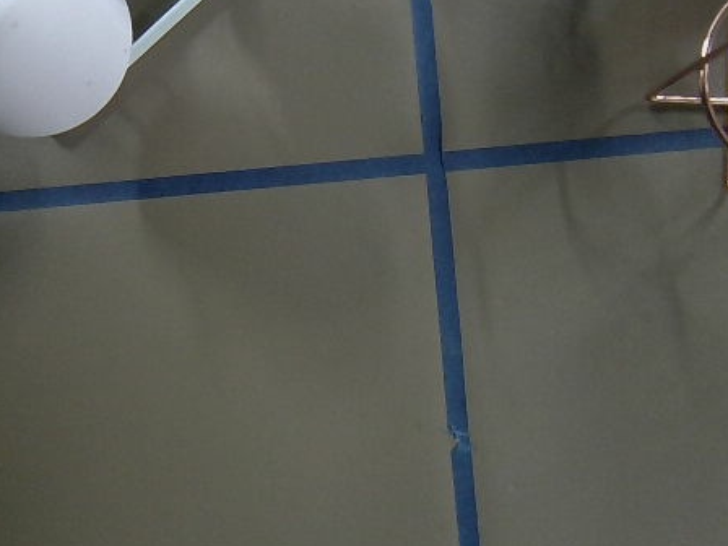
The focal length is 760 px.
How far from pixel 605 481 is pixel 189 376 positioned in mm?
208

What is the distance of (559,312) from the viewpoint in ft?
1.216

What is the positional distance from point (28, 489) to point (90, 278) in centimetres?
10.8

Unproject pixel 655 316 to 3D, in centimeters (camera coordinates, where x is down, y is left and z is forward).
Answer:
(2.1, -14.1, 37.2)

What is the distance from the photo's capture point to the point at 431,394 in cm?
36.9

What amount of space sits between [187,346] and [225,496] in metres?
0.075

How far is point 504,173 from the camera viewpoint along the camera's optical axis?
369mm

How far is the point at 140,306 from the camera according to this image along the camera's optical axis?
365 millimetres

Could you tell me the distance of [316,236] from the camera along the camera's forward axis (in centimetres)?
36.7

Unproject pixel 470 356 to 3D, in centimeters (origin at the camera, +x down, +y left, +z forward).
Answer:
(4.1, -5.2, 37.0)

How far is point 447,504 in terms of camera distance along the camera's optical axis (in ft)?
1.214

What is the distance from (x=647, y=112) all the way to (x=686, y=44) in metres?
0.038

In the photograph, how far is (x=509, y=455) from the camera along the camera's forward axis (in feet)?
1.216

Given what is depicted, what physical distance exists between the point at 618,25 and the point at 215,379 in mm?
260

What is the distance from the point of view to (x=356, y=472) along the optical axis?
36.9cm

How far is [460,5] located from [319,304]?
0.160 meters

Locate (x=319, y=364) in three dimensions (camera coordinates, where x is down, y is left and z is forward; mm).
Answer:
(45, 22, 368)

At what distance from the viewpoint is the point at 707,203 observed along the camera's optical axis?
0.372 metres
